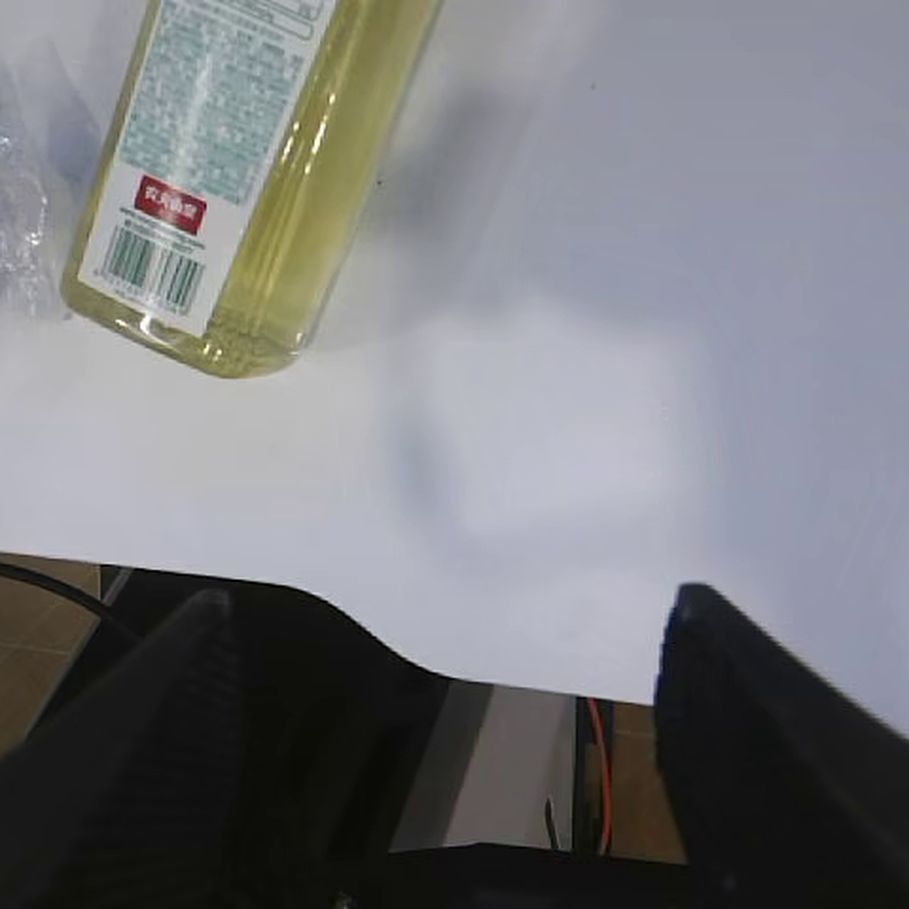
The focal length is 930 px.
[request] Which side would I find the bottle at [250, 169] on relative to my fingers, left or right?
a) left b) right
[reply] a
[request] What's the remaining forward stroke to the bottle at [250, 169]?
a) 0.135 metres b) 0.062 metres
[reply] a
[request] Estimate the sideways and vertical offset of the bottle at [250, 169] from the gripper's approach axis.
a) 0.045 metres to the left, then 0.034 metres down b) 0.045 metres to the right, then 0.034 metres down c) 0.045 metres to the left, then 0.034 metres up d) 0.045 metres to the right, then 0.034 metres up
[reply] c
